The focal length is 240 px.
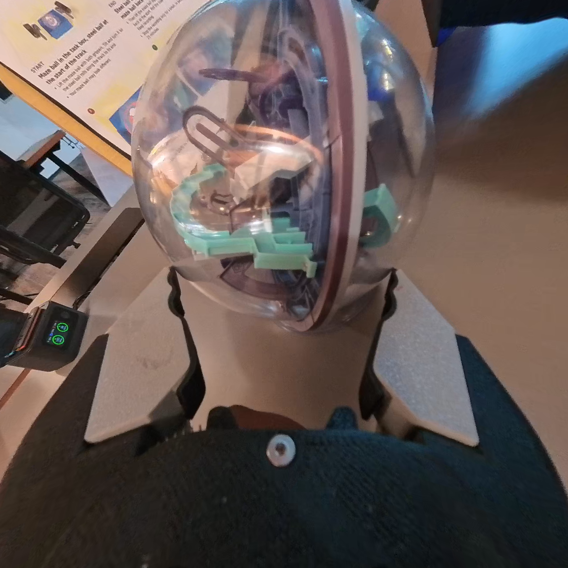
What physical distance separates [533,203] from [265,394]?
0.244 meters

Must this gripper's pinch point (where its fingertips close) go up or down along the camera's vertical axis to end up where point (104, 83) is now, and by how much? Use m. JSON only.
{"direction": "up", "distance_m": 0.228}

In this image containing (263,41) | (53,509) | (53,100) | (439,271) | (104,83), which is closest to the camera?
(53,509)

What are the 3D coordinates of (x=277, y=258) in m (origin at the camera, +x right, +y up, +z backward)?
(-0.002, 0.009, -0.082)

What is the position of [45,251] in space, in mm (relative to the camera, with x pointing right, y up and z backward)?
(-528, 73, -527)

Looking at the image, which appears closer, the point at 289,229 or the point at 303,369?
the point at 289,229

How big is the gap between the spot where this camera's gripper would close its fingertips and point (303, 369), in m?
0.088

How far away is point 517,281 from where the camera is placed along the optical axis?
0.155m

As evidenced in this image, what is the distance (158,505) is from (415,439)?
0.188 feet

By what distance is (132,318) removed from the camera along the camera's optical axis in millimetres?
90

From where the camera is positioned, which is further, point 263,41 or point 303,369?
point 303,369

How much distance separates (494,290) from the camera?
0.158 metres

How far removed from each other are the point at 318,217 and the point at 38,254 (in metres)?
0.705

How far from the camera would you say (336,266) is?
0.077 m

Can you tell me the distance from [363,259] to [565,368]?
13.8 cm

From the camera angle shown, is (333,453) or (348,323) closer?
(333,453)

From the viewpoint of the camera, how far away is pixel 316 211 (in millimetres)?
73

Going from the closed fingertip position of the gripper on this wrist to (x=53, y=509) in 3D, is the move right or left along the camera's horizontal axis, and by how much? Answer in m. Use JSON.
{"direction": "left", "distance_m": 0.043}

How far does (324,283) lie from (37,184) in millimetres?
2290

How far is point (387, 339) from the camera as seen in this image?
0.266ft

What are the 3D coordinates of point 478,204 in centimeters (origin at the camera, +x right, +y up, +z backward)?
(15.6, 6.4, -19.1)

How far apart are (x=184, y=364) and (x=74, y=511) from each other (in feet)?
0.112

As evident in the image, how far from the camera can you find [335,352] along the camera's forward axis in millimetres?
180

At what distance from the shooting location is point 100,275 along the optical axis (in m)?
0.407

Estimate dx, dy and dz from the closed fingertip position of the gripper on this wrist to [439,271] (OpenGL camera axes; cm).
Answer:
(11.6, -0.6, -2.6)

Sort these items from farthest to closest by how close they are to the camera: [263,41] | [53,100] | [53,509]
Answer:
[53,100]
[263,41]
[53,509]

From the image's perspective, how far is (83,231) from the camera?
2.632 meters
